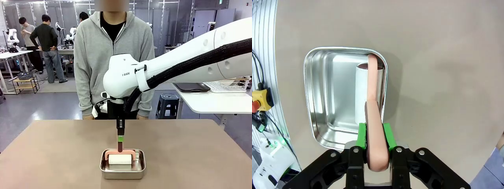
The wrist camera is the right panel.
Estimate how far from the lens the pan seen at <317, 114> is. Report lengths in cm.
25.2 centimetres.

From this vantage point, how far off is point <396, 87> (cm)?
25.8 centimetres.

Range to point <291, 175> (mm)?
607 millimetres.

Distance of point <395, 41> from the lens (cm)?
22.7 centimetres.

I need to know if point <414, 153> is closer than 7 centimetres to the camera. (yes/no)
No.

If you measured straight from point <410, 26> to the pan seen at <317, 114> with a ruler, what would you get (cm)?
23.0 centimetres.

